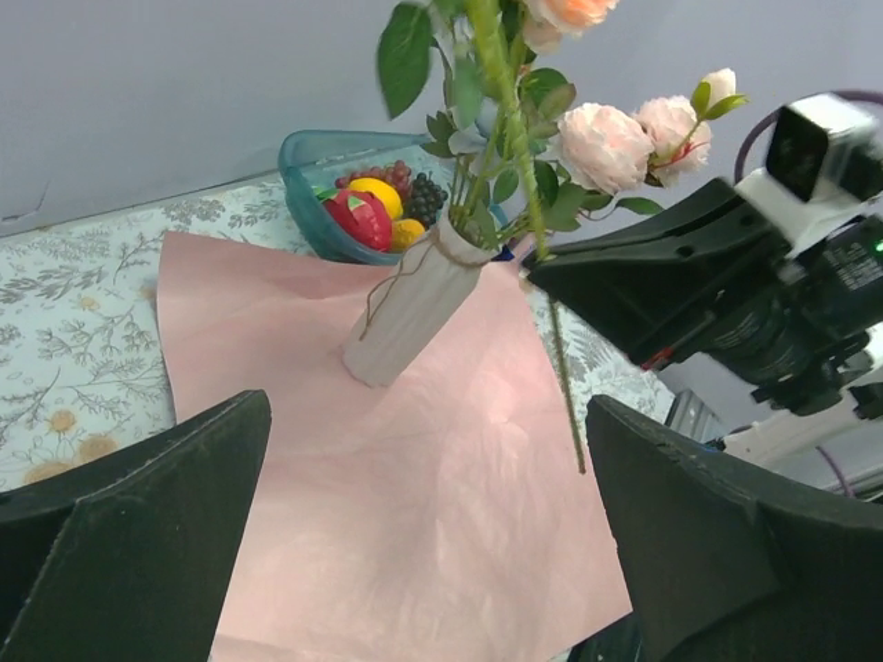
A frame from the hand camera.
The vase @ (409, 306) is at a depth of 56.6 centimetres.
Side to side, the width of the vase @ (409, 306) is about 8.3 centimetres.
